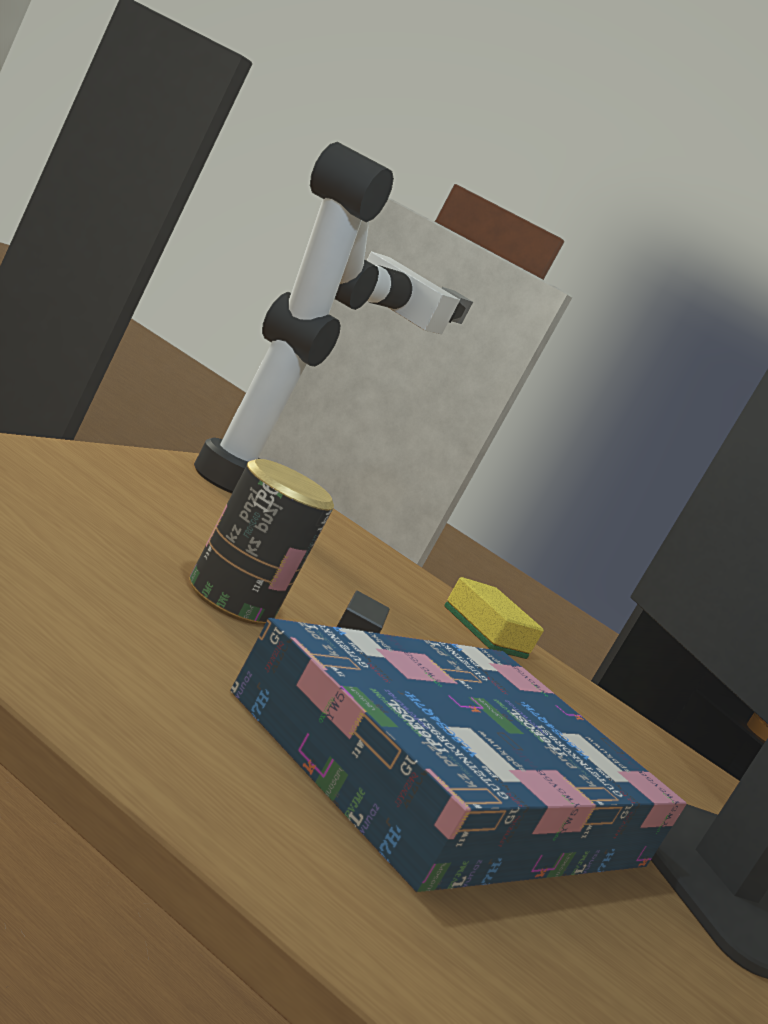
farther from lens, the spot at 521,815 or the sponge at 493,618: The sponge at 493,618.
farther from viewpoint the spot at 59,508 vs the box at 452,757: The spot at 59,508.
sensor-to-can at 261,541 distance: 90 cm.
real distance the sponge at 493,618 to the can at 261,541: 36 cm.
